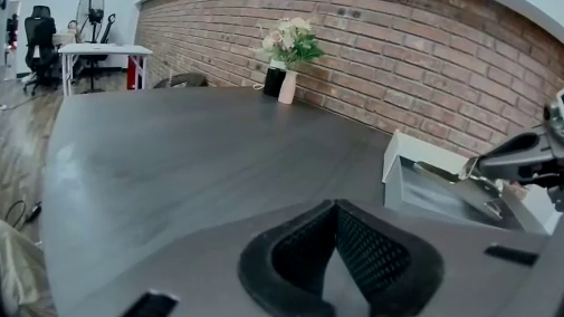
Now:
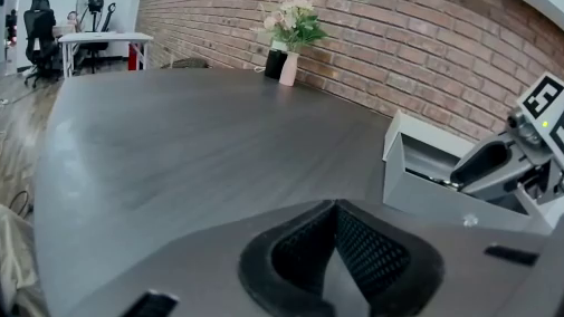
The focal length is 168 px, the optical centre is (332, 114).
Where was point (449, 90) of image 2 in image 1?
[446, 105]
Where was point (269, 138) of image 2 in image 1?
[271, 165]
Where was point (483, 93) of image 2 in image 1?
[480, 106]
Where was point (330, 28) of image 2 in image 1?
[327, 46]
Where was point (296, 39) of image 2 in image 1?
[295, 58]
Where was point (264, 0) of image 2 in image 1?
[262, 17]
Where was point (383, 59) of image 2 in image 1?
[381, 76]
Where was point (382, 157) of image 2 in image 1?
[381, 179]
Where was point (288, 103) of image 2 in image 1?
[287, 122]
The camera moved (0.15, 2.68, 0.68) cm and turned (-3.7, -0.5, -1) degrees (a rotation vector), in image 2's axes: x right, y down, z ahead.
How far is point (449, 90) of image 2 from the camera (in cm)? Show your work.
Match in image 1: (446, 105)
Lens distortion: too large to triangulate
Estimated depth ≈ 57.8 cm
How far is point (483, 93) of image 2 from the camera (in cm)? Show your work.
Match in image 1: (480, 106)
Lens distortion: too large to triangulate
Estimated depth ≈ 53.0 cm
